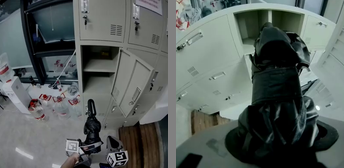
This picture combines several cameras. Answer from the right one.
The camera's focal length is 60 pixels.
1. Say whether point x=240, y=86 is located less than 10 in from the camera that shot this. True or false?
false
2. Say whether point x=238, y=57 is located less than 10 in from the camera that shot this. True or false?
false
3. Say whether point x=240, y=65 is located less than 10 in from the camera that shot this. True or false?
false
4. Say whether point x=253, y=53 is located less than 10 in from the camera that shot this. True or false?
false
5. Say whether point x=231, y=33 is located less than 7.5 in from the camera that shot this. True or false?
false
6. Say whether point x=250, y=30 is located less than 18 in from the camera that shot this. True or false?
false
